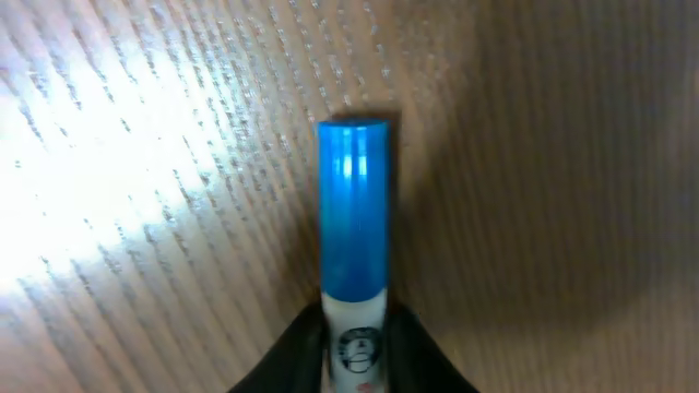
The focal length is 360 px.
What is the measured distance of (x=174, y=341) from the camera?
96 millimetres

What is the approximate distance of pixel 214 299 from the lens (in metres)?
0.09

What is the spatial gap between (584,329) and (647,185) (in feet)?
0.15

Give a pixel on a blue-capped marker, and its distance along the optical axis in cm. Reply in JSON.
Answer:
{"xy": [352, 207], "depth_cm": 7.3}

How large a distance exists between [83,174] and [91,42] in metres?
0.03

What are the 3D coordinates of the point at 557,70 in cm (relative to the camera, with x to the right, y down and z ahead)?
(4.6, -2.9, 7.9)

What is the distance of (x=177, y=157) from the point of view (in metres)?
0.08

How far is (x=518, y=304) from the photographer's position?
0.10 meters

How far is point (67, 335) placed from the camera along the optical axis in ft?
0.30

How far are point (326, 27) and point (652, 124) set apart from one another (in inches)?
3.21

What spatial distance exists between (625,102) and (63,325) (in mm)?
151

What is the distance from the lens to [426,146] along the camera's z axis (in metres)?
0.08

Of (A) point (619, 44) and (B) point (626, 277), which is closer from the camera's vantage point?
(A) point (619, 44)

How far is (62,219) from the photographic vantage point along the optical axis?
82 millimetres

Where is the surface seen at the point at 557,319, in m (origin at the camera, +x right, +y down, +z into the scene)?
(0.060, 0.036, 0.103)

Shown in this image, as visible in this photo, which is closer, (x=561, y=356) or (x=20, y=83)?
(x=20, y=83)

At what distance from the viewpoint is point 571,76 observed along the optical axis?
0.263ft
